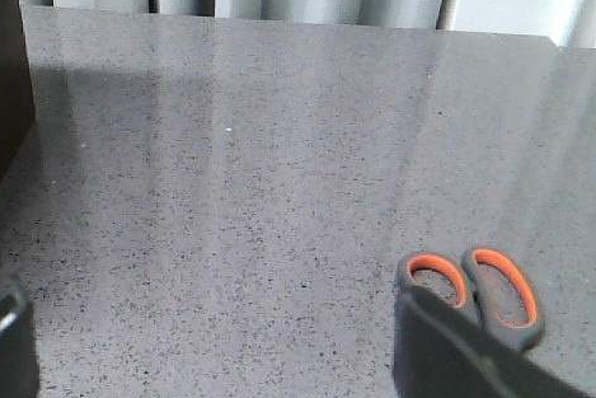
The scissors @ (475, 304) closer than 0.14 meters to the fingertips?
no
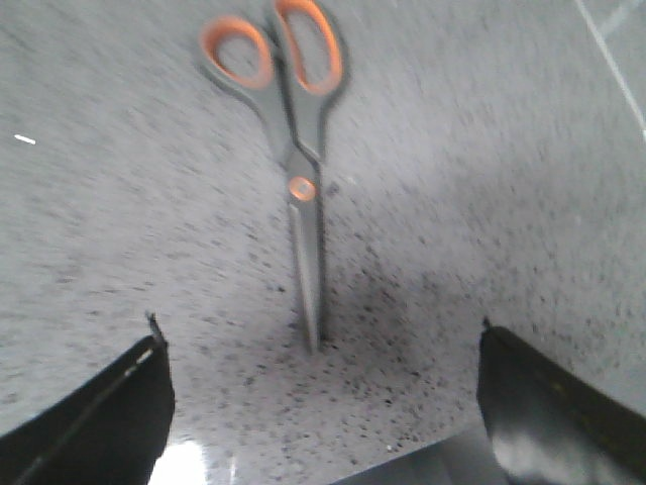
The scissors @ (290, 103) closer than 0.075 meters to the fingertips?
no
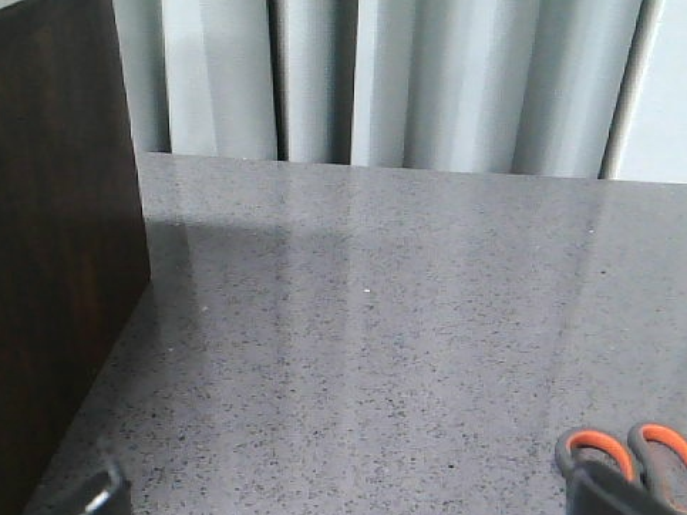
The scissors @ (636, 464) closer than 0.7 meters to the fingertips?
yes
